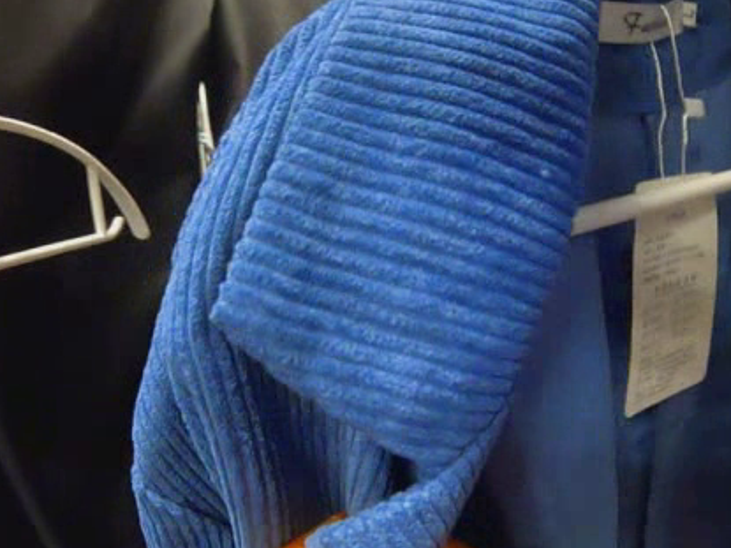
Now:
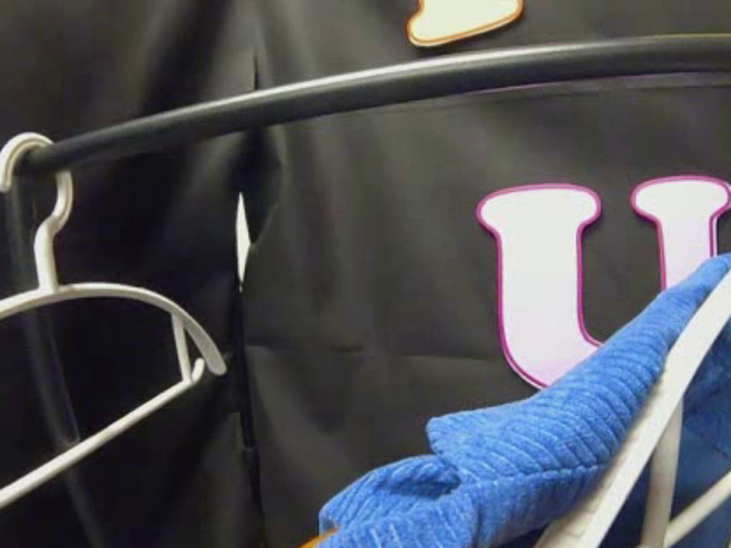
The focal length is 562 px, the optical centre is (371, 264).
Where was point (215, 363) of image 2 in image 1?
[136, 224]
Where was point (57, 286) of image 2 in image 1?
out of view
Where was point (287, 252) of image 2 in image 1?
hidden
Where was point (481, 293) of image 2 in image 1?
hidden
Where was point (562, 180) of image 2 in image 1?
hidden
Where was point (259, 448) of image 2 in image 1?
hidden
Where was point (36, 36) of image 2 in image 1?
out of view
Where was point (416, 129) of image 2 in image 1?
hidden
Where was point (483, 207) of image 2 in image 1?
hidden
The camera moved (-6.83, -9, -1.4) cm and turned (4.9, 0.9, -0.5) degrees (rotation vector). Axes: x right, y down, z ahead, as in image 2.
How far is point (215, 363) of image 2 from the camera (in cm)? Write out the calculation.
In image 1: (136, 224)
Lens distortion: too large to triangulate
Depth by eye ≈ 40.8 cm
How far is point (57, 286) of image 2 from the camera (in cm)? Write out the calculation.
In image 1: out of view, so can't triangulate
Depth by eye ≈ 25.2 cm
